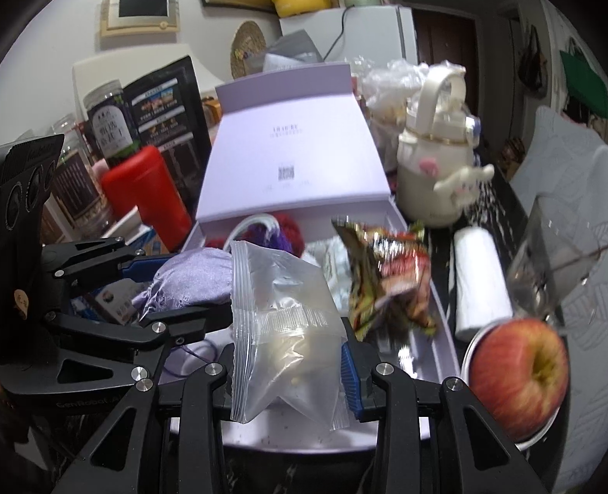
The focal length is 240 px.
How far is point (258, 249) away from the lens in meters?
0.12

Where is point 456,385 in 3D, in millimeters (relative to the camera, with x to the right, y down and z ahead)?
(55, 48, 61)

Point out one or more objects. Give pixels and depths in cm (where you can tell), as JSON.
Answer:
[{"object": "clear bag", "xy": [281, 325]}, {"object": "apple", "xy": [521, 383]}, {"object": "teapot", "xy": [432, 178], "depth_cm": 21.7}]

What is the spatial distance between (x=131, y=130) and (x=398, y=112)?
38.2 cm

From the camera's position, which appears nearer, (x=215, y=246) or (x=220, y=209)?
(x=215, y=246)

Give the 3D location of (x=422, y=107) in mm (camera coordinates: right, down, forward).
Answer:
(116, -138, 184)

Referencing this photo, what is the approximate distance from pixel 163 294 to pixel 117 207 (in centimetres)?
22.9

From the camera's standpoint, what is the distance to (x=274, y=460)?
121mm

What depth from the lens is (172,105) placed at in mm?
287

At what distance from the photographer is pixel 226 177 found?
280 millimetres

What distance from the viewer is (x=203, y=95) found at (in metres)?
0.44

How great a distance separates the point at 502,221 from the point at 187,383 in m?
0.41

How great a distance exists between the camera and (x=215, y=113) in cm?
46.1

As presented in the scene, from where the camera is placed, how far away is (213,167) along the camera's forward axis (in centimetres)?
29.3

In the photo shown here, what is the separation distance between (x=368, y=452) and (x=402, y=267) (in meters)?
0.14

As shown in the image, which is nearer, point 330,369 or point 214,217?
point 330,369

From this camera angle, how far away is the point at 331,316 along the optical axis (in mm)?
98

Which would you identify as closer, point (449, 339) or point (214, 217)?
point (449, 339)
